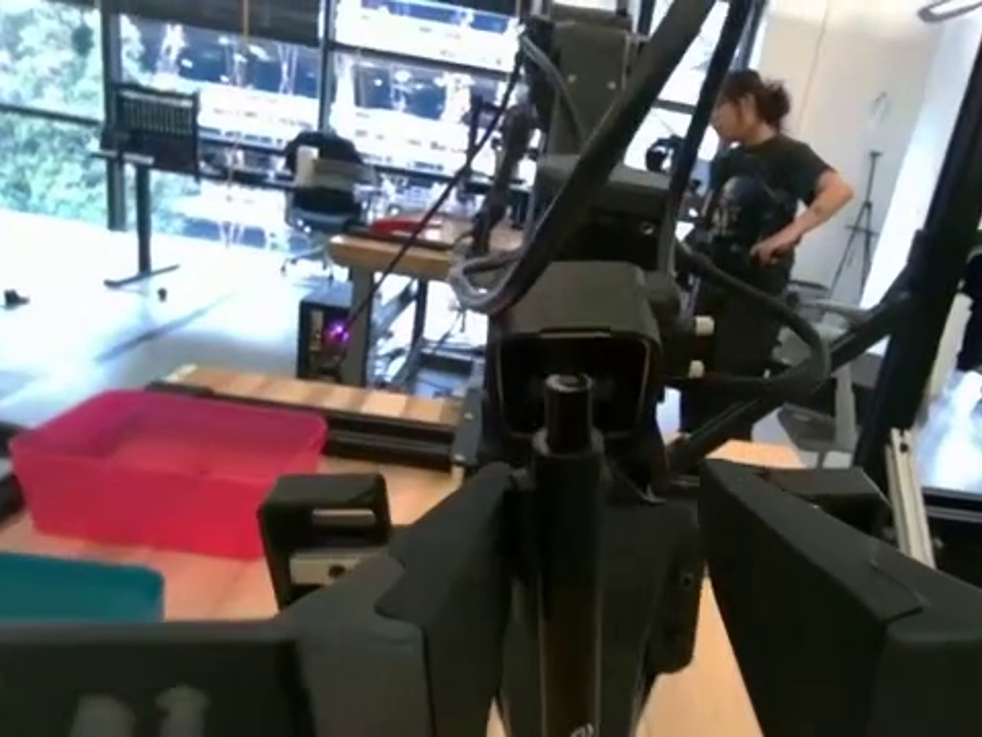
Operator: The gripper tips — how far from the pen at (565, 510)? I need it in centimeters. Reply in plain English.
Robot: Distance from the claw tips to the pen at (565, 510) is estimated at 1.4 cm.
